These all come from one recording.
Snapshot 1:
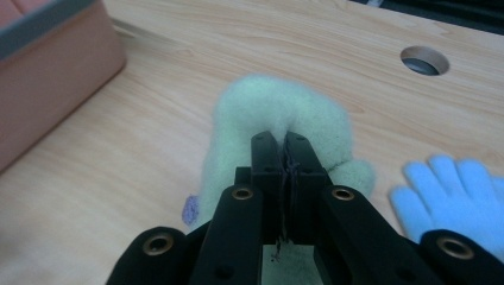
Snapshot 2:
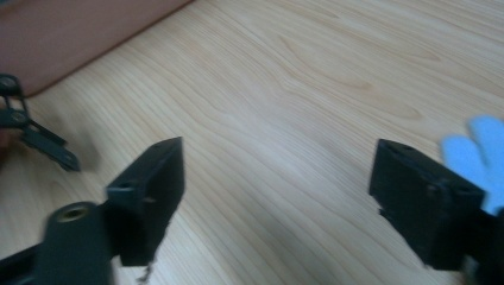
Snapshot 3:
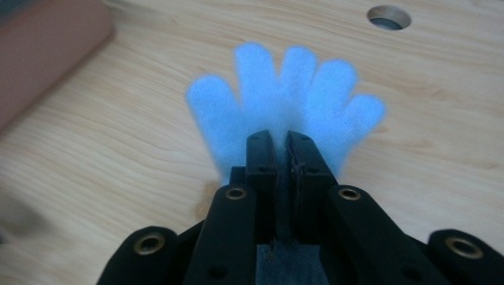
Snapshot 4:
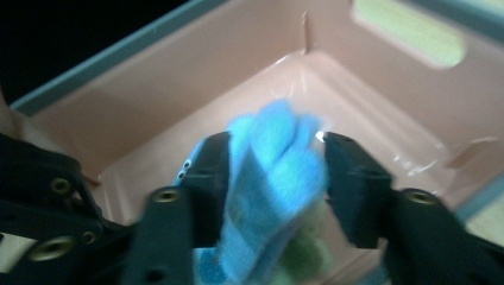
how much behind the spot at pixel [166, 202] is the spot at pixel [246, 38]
Around 152 mm

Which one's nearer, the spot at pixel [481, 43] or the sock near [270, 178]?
The sock near [270, 178]

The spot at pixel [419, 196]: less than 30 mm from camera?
No

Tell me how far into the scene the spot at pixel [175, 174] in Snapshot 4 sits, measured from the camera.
Around 215 mm

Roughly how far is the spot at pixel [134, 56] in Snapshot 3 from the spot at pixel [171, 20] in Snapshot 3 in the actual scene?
Around 71 mm

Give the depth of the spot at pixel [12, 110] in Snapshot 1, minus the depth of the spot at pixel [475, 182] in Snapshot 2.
45 mm

